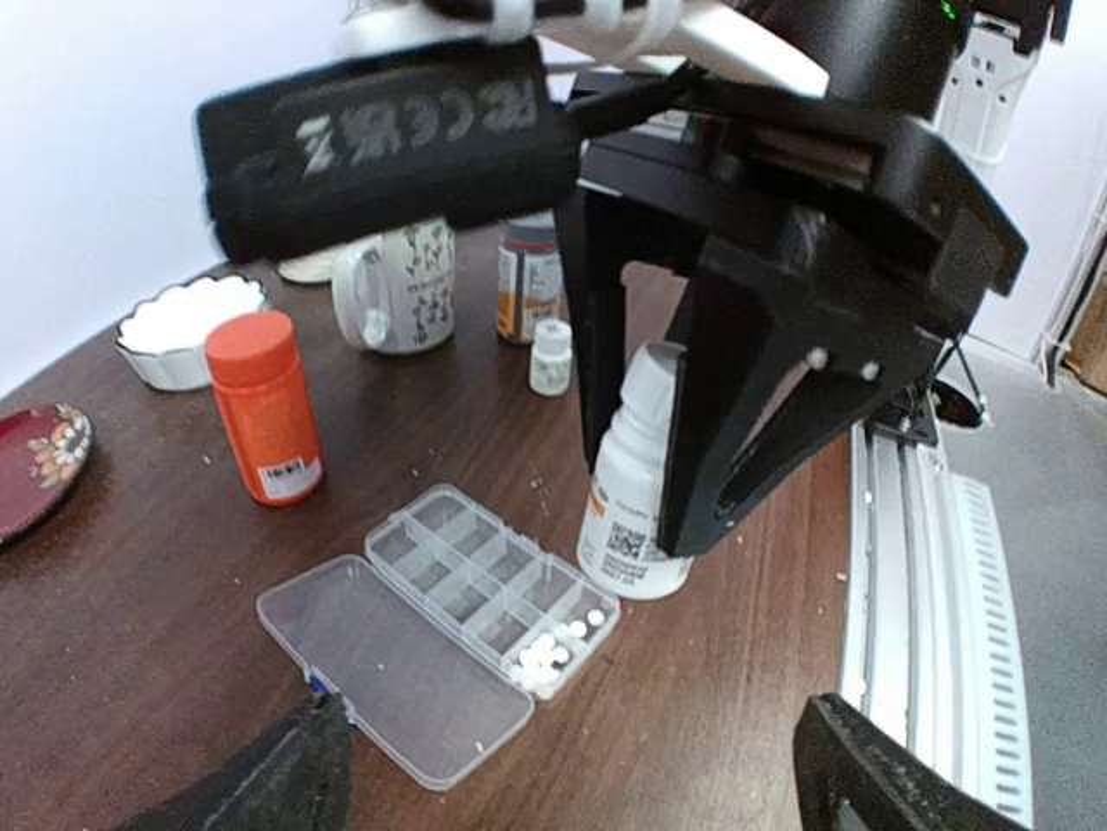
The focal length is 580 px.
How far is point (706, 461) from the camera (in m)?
0.114
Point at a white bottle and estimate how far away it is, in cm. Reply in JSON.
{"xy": [625, 563], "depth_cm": 14.7}
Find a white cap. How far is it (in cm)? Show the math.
Position in the image: (647, 390)
Edge pixels: (643, 422), (657, 343)
Size in pixels = √((657 - 643)² + (422 - 343)²) = 80 px
Real size ≈ 1.8 cm
Depth = focal length · real size / size in pixels = 580 · 1.8 / 80 = 13.1 cm
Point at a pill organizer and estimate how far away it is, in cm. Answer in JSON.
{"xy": [440, 632], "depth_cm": 26.6}
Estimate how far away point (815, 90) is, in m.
0.076
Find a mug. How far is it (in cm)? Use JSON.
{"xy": [393, 277], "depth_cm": 41.0}
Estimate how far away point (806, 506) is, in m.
0.364
